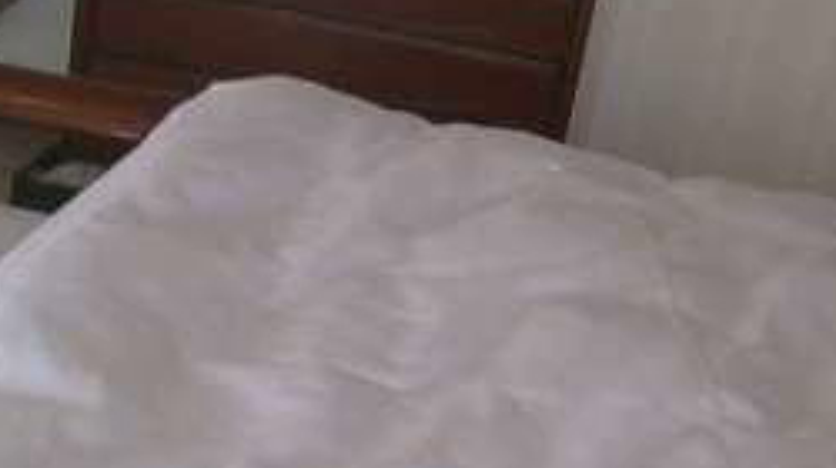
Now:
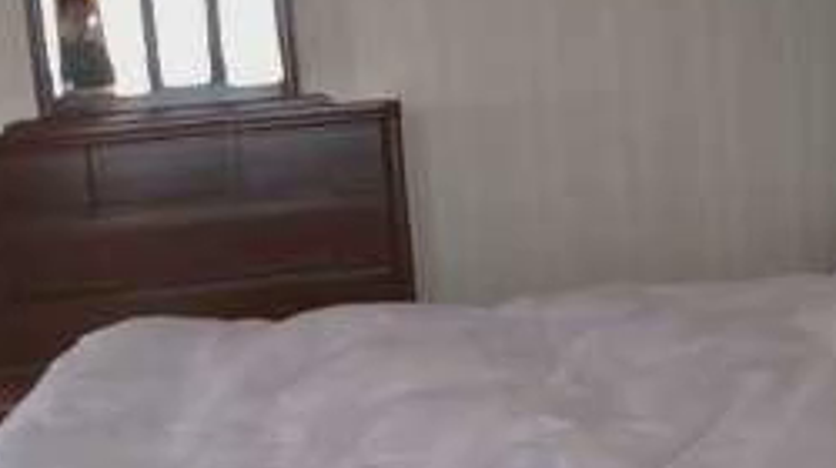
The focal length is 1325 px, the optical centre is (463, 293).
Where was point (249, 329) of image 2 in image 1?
[402, 127]
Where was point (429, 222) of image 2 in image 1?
[608, 27]
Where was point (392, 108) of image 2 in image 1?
out of view
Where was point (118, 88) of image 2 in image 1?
out of view
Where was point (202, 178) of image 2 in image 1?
out of view
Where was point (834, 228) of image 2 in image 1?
out of view
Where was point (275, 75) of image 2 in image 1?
out of view
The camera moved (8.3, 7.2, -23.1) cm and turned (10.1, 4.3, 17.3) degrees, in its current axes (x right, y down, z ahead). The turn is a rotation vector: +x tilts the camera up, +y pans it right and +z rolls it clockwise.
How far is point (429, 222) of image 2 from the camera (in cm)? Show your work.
Match in image 1: (608, 27)
Lens distortion: small
Without the rotation = (608, 27) rotated by (-10.1, -4.3, -17.3) degrees = (458, 246)
Shift in x = 458 - 429 = 29 px
Pixels from centre = 458 - 463 = -5 px
Depth = (focal length × move right - pixels from centre × move ahead) / shift = (1325 × 8.3 - (-5) × (-23.1)) / 29 = (10997.5 - 115.5) / 29 = 10882 / 29 = 375.2 cm
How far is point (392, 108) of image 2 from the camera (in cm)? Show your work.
Match in image 1: out of view, so can't triangulate
Estimated depth ≈ 325.6 cm
